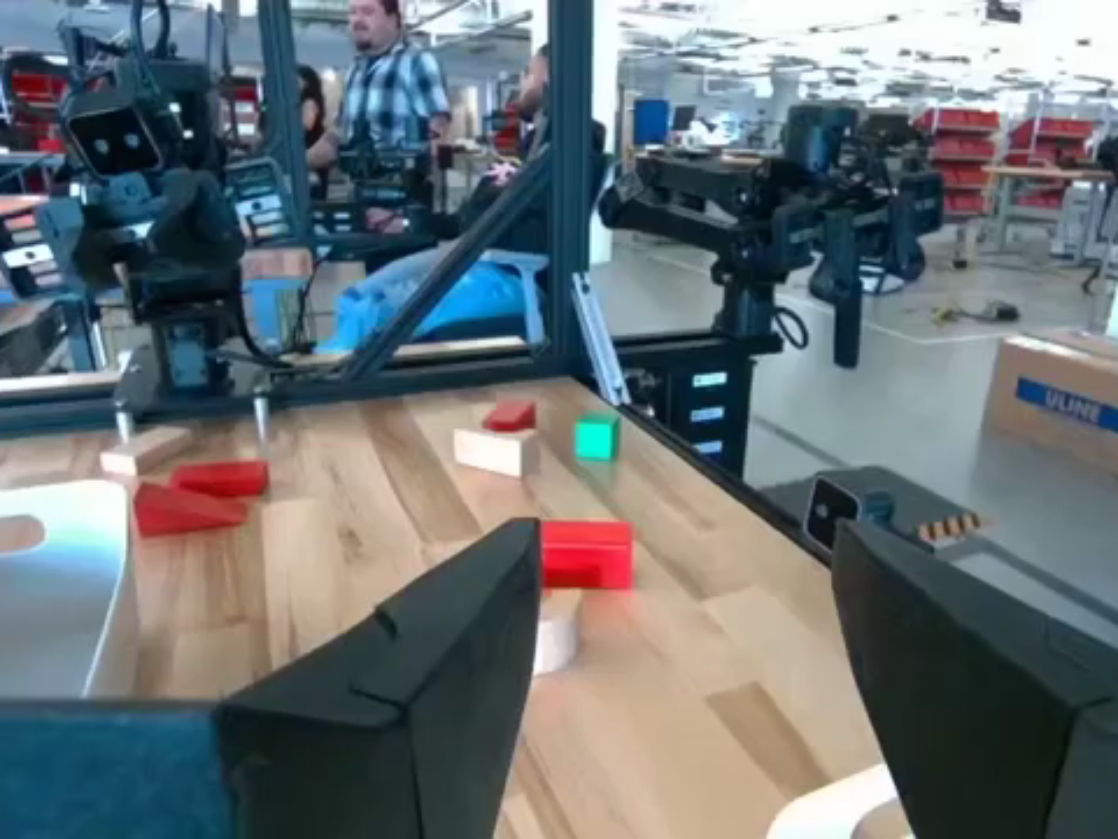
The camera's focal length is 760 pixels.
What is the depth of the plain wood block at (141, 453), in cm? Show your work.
Actual span ≈ 6.7 cm
Edges: (106, 471), (187, 431)
Span in pixels = √((187 - 106)² + (471 - 431)²) = 90 px
Distance = focal length · actual span / span in pixels = 760 · 6.7 / 90 = 56.6 cm
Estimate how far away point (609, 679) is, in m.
0.372
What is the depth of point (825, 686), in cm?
37.2
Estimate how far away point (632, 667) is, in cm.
38.1
